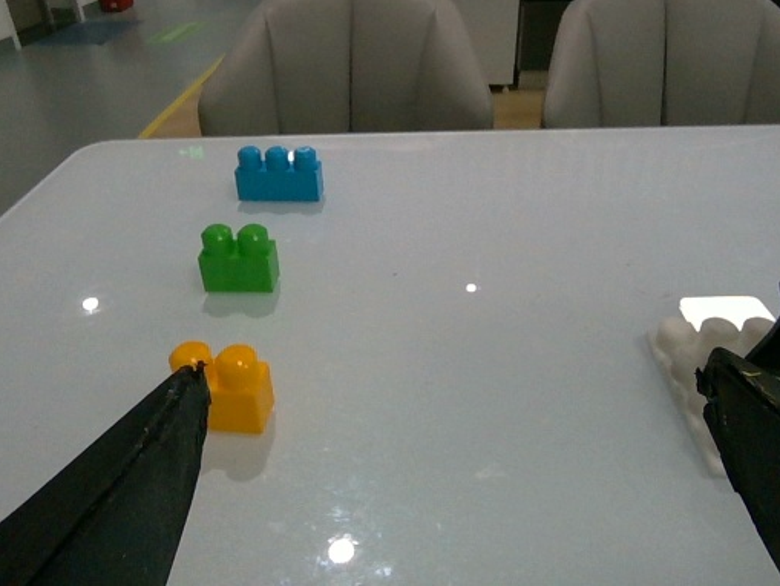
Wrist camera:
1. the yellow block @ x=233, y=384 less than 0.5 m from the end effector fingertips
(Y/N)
Y
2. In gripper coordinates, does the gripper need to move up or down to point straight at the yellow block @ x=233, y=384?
down
